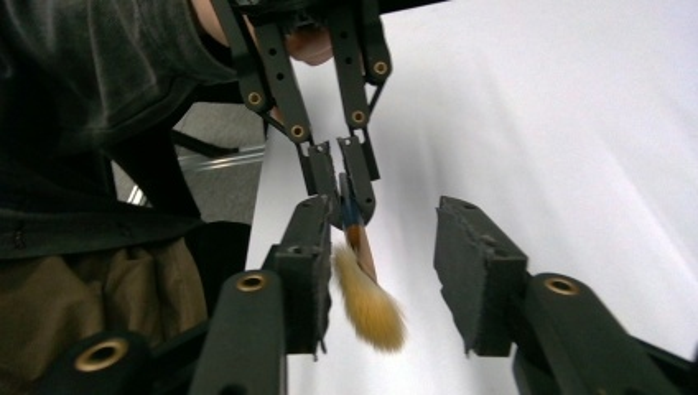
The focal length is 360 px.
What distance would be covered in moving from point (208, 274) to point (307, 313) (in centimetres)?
34.1

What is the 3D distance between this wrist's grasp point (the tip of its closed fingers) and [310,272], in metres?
0.041

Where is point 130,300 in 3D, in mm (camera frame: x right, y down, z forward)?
(-199, 94, 324)

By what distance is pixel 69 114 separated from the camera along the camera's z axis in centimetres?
30.1

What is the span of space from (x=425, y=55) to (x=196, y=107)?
142.3 centimetres

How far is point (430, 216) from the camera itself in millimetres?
263

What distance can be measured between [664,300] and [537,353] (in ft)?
0.633

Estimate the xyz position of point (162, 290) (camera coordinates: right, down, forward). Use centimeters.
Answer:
(-18.7, 9.3, 35.7)

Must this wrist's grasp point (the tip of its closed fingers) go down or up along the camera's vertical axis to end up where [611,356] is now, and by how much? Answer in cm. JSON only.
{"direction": "down", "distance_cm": 1.7}

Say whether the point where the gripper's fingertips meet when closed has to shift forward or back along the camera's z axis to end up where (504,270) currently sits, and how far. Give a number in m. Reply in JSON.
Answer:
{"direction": "back", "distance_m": 0.041}

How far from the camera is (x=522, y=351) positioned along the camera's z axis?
71 mm

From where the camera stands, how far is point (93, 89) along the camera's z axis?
283 millimetres

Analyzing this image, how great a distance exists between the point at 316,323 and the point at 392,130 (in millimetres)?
270

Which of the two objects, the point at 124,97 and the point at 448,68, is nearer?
the point at 124,97

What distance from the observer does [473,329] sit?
0.258 ft

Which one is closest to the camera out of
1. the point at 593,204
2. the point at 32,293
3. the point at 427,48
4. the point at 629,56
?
the point at 593,204

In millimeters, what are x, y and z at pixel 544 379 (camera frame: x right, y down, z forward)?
(36, 33, 65)

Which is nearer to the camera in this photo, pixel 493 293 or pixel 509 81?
pixel 493 293

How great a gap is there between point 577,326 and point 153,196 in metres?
0.524

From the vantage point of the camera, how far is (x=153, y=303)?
33.7 centimetres

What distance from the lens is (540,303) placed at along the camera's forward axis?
63 mm

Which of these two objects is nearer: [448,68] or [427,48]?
[448,68]

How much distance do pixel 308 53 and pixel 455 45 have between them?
0.267 m

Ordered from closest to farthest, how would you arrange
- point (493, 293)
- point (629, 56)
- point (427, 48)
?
point (493, 293)
point (629, 56)
point (427, 48)

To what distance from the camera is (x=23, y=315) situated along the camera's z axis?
0.257 metres

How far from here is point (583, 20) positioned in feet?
1.227

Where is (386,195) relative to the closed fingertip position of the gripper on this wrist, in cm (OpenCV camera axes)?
(2.1, -0.8, 17.2)
